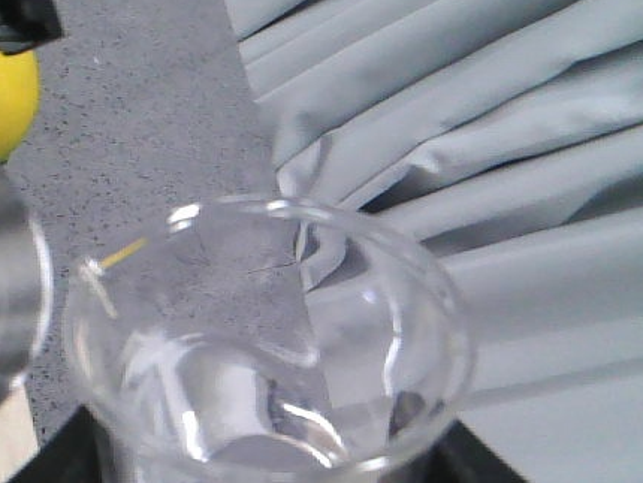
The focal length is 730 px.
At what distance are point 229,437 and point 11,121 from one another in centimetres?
21.8

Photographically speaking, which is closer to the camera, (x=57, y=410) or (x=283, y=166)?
(x=57, y=410)

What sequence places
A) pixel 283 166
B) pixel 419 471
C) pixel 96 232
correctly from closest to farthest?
pixel 419 471 < pixel 96 232 < pixel 283 166

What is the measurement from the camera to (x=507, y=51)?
536mm

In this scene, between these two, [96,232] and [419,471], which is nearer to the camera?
[419,471]

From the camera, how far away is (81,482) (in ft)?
0.289

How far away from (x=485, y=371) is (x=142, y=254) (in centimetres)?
47.0

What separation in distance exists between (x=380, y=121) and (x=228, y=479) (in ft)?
1.719

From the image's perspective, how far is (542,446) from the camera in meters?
0.585

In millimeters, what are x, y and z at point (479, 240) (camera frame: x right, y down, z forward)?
(119, -1, 568)

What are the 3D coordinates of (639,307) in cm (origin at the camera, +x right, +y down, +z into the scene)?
(22.7, 4.7, 54.8)

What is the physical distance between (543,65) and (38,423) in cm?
39.5

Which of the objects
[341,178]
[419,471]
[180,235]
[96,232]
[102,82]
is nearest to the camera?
[419,471]

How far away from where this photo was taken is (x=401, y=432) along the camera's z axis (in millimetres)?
110

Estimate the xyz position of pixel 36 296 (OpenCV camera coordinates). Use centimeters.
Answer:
(-4.2, 0.8, 10.5)

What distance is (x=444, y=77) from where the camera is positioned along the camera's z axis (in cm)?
56.8

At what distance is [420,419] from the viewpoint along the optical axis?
0.105 metres

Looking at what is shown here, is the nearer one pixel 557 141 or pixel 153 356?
pixel 153 356

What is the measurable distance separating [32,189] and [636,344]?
43.7cm

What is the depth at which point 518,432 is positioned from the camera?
596 mm

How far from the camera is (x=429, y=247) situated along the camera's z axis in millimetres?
581

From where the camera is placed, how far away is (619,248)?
0.520m

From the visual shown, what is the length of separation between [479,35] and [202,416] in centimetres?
48.8
